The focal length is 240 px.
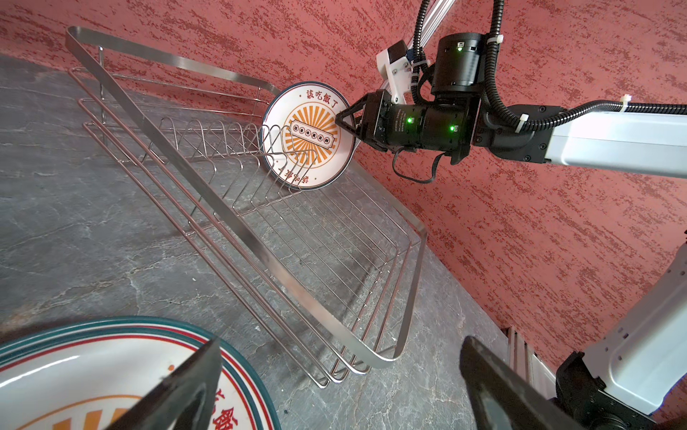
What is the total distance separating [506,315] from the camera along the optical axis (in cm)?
66.5

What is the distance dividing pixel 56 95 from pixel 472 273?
0.90 metres

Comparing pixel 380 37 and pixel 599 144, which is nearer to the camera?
pixel 599 144

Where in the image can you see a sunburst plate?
(73, 372)

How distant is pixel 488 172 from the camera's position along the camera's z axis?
0.67 metres

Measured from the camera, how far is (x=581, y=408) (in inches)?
11.78

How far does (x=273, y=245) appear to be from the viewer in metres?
0.34

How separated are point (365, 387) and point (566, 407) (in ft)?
0.92

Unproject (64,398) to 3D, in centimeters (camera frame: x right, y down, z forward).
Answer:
(-15.9, 9.9, 13.9)

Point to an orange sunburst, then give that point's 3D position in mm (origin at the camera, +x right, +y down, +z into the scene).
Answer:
(308, 133), at (-58, -137, 444)

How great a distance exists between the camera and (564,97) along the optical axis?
0.57 metres

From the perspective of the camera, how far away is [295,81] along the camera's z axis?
597mm

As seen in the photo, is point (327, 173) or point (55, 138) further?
point (327, 173)

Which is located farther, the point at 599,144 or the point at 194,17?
the point at 194,17

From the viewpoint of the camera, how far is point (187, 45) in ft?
1.38

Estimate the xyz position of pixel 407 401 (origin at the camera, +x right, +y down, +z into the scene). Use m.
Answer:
(0.082, 0.217, 0.297)

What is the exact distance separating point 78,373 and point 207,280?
0.372ft

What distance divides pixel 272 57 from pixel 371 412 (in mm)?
607

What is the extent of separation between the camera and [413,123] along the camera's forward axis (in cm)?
32.7
